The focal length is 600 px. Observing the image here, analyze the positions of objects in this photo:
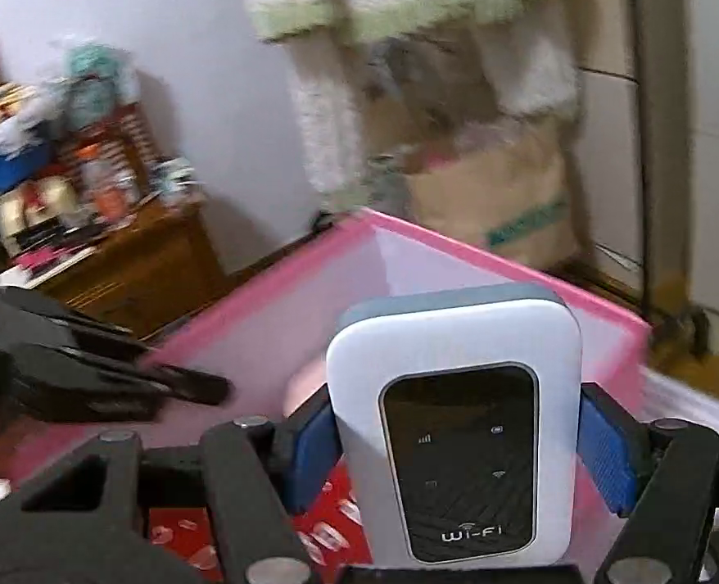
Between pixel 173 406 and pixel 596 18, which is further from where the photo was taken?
pixel 596 18

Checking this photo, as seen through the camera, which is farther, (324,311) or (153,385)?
(324,311)

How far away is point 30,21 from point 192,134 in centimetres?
52.4

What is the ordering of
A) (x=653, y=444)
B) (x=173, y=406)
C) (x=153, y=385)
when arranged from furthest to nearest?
(x=173, y=406) → (x=153, y=385) → (x=653, y=444)

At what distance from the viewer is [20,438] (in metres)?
0.29

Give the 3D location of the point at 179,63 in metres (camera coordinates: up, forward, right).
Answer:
(0.557, 1.409, -0.465)

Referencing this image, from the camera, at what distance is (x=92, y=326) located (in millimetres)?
338

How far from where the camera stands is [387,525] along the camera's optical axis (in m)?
0.13

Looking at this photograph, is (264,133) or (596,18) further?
(264,133)

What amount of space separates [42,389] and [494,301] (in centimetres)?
22.3

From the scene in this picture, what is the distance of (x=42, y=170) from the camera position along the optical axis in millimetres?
1186

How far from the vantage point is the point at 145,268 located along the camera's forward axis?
119.8 cm

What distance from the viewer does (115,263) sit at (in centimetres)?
116.1

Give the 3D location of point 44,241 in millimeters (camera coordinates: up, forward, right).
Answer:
(96, 1156, -664)

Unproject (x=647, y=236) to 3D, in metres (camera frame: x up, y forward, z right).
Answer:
(0.086, 0.888, 0.453)

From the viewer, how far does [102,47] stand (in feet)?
3.98

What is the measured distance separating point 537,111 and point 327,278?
94.8cm

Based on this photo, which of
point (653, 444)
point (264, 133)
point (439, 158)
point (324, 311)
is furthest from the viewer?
point (264, 133)

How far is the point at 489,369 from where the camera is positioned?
116 mm

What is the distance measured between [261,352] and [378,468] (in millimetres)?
272

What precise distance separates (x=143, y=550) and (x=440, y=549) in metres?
0.09

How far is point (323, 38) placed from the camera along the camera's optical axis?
954mm

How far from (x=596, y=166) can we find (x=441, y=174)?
0.40 m
